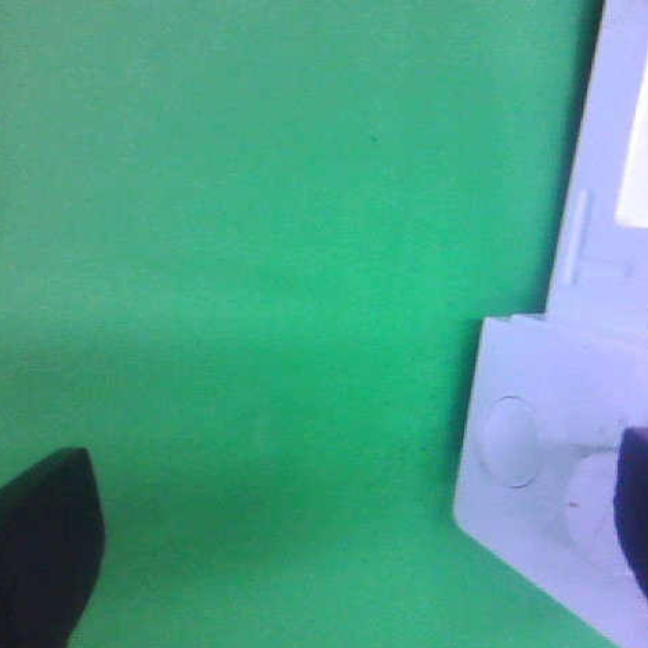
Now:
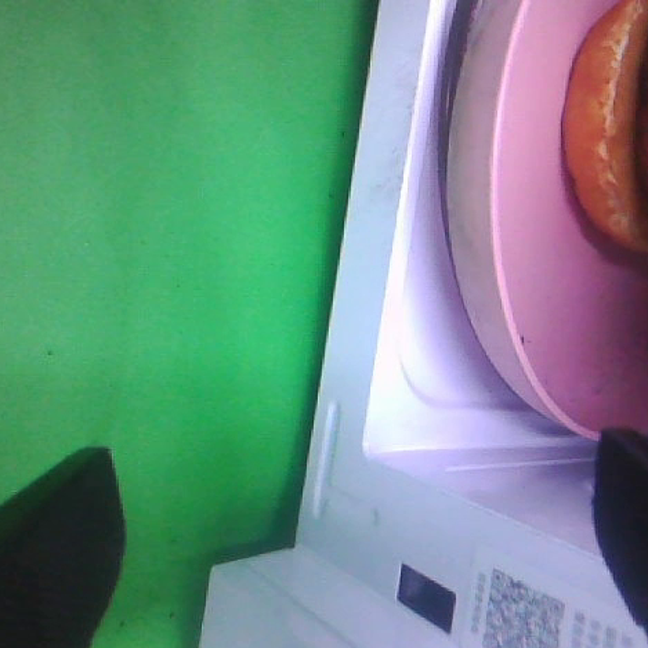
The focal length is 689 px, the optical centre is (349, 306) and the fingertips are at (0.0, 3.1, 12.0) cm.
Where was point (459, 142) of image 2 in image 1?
out of view
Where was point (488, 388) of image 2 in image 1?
out of view
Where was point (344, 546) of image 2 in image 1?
[599, 301]
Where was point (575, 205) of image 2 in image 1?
out of view
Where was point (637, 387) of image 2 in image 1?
out of view
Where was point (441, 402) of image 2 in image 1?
out of view
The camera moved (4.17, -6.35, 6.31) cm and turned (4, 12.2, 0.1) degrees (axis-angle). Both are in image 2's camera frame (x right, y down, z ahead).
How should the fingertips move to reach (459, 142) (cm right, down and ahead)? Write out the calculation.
Match in image 1: out of view, so can't triangulate
Estimated depth ~ 21.5 cm
Right of the camera = (x - centre x) * depth / focal length = (459 - 349) * 21.5 / 689 = 3.4 cm
Down from the camera = (y - centre y) * depth / focal length = (142 - 306) * 21.5 / 689 = -5.1 cm
From the fingertips = (right, down, depth) - fingertips = (3.4, -5.1, 21.5) - (0.0, 3.1, 12.0) = (3.4, -8.2, 9.5) cm
Between the fingers? no
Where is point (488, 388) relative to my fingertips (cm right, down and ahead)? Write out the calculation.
Match in image 1: out of view, so can't triangulate
Estimated depth ~ 27.8 cm
Right of the camera = (x - centre x) * depth / focal length = (488 - 349) * 27.8 / 689 = 5.6 cm
Down from the camera = (y - centre y) * depth / focal length = (388 - 306) * 27.8 / 689 = 3.3 cm
From the fingertips = (right, down, depth) - fingertips = (5.6, 3.3, 27.8) - (0.0, 3.1, 12.0) = (5.6, 0.2, 15.8) cm
Between the fingers? no
